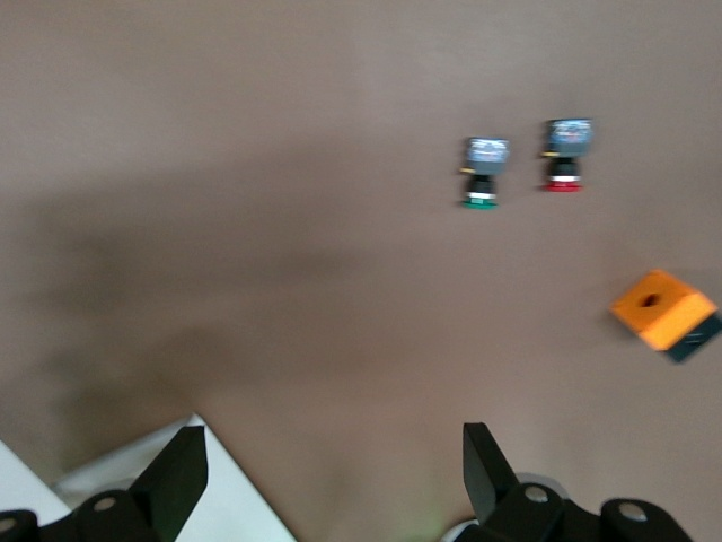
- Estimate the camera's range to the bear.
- not in the image
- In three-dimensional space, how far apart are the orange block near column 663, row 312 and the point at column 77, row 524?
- 559 mm
